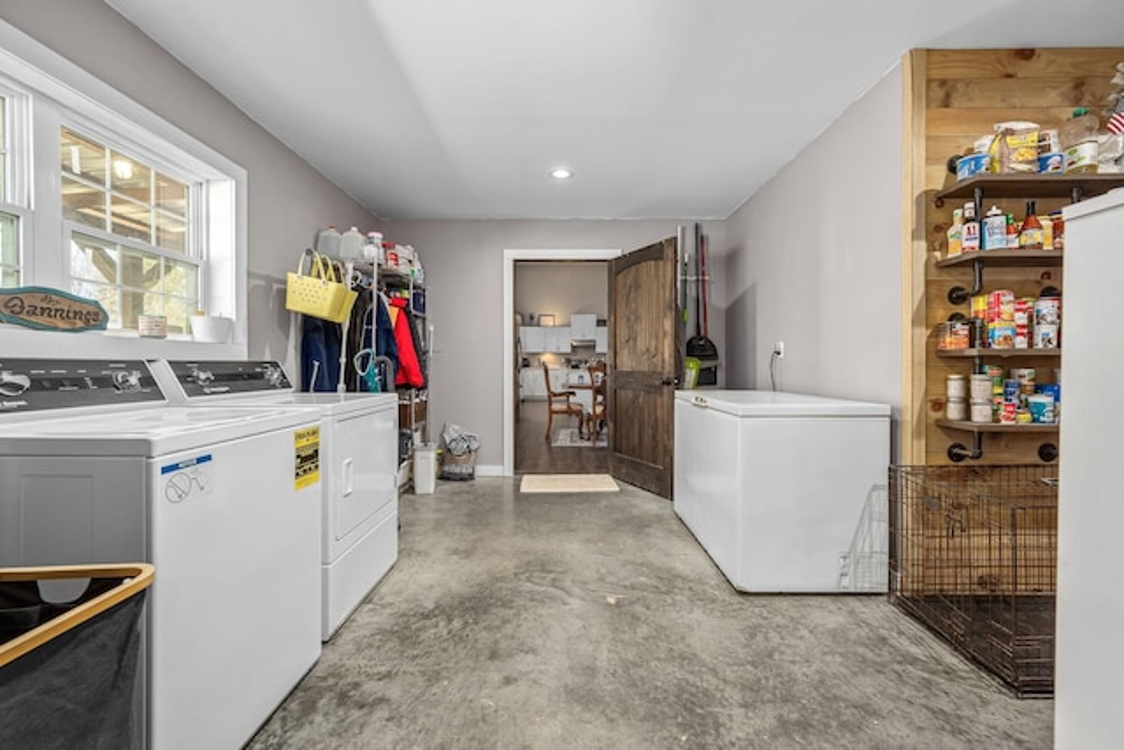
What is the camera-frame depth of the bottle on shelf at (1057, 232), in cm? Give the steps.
Edge pixels: (1057, 210), (1059, 249)
Physical size parallel to the image plane ≈ 14.5 cm
Size in the image = sqrt((1059 - 1057)^2 + (249 - 210)^2) = 39 px
Focal length ≈ 520 px
Depth = focal length * physical size / size in the image = 520 * 14.5 / 39 = 193.3 cm
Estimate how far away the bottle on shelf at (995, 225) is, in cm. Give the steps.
Edge pixels: (993, 206), (995, 249)
Physical size parallel to the image plane ≈ 16.4 cm
Size in the image = sqrt((995 - 993)^2 + (249 - 206)^2) = 43 px
Depth = focal length * physical size / size in the image = 520 * 16.4 / 43 = 198.3 cm
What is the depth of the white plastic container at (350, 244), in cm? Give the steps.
Edge pixels: (353, 226), (353, 263)
Physical size parallel to the image plane ≈ 24.2 cm
Size in the image = 263 - 226 = 37 px
Depth = focal length * physical size / size in the image = 520 * 24.2 / 37 = 340.1 cm
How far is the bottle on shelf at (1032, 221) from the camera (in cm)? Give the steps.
Edge pixels: (1031, 200), (1031, 248)
Physical size parallel to the image plane ≈ 18.3 cm
Size in the image = 248 - 200 = 48 px
Depth = focal length * physical size / size in the image = 520 * 18.3 / 48 = 198.2 cm
